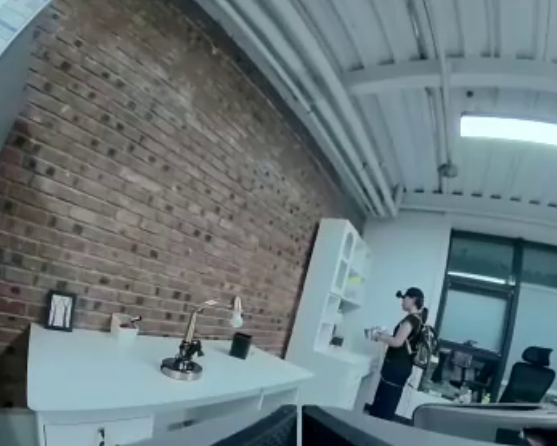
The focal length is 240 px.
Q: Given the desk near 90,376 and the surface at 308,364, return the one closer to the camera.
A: the desk near 90,376
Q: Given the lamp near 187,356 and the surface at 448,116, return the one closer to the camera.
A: the lamp near 187,356
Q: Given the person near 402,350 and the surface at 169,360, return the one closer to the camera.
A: the surface at 169,360
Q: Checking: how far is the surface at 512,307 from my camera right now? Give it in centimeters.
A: 203.7 centimeters
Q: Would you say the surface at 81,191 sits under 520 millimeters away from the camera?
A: no
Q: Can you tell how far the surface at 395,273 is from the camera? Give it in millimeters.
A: 2771 millimeters
